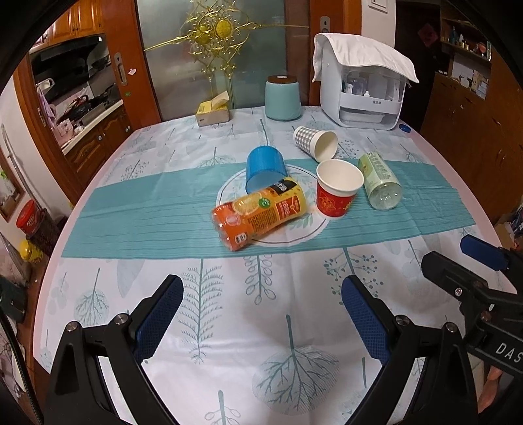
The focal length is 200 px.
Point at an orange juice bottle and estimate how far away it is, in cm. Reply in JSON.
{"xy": [244, 219], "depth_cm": 24.4}
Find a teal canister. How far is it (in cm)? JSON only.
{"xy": [282, 89], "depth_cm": 46.7}
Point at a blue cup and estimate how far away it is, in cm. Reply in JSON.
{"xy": [265, 165], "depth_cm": 30.1}
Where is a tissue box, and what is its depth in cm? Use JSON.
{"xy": [213, 111], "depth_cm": 52.9}
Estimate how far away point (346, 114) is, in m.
0.487
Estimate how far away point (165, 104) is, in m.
0.618
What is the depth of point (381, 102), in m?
0.423
